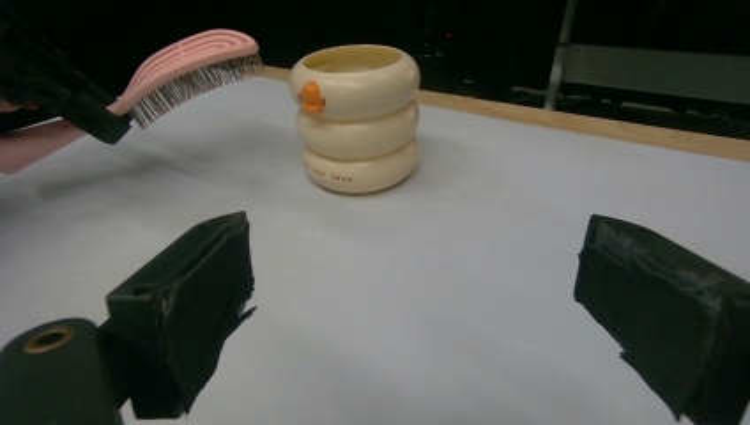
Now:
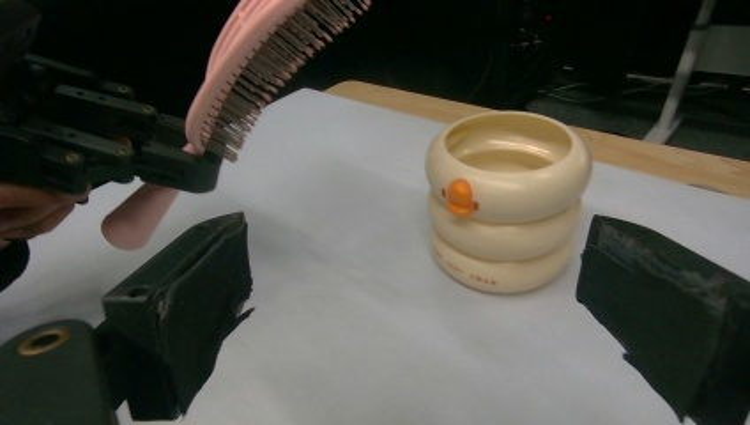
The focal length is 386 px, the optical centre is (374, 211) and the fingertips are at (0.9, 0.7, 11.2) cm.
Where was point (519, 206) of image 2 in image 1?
[359, 101]
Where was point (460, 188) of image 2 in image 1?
[310, 88]
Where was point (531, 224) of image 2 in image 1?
[375, 120]
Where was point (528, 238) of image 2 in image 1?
[374, 135]
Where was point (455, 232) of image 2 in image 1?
[315, 136]
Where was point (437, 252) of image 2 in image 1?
[306, 164]
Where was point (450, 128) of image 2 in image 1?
[311, 55]
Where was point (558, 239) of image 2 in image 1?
[401, 138]
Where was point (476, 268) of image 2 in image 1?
[335, 168]
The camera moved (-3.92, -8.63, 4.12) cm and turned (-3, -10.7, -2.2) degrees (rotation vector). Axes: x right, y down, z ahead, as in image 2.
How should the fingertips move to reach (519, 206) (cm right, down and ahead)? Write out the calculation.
Match in image 1: (359, 101)
Lens distortion: small
With the camera's turn undone = (359, 101) rotated by (3, 10.7, 2.2) degrees = (437, 78)
Disparity in y = 78 − 206 = -128 px
Pixels from centre = 78 − 211 = -133 px
Depth = (focal length × move down − pixels from centre × move ahead) ÷ disparity = (386 × (-8.63) − (-133) × 4.12) ÷ (-128) = (-3331.18 − (-547.96)) ÷ (-128) = -2783.22 ÷ (-128) = 21.7 cm
Right of the camera = (x − centre x) × depth ÷ focal length = (519 − 374) × 21.7 ÷ 386 = 8.2 cm
Down from the camera = (y − centre y) × depth ÷ focal length = (206 − 211) × 21.7 ÷ 386 = -0.3 cm
Offset = (right, down, depth) − fingertips = (8.2, -0.3, 21.7) − (0.9, 0.7, 11.2) = (7.3, -1.0, 10.5) cm
Would closing now pinch that exact spot? no
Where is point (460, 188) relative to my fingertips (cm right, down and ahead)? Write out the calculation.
Match in image 1: (310, 88)
Lens distortion: small
With the camera's turn undone = (310, 88) rotated by (3, 10.7, 2.2) degrees = (387, 66)
Disparity in y = 66 − 188 = -122 px
Pixels from centre = 66 − 211 = -145 px
Depth = (focal length × move down − pixels from centre × move ahead) ÷ disparity = (386 × (-8.63) − (-145) × 4.12) ÷ (-122) = (-3331.18 − (-597.4)) ÷ (-122) = -2733.78 ÷ (-122) = 22.4 cm
Right of the camera = (x − centre x) × depth ÷ focal length = (460 − 374) × 22.4 ÷ 386 = 5.0 cm
Down from the camera = (y − centre y) × depth ÷ focal length = (188 − 211) × 22.4 ÷ 386 = -1.3 cm
Offset = (right, down, depth) − fingertips = (5.0, -1.3, 22.4) − (0.9, 0.7, 11.2) = (4.1, -2.0, 11.2) cm
Would closing now pinch that exact spot? no
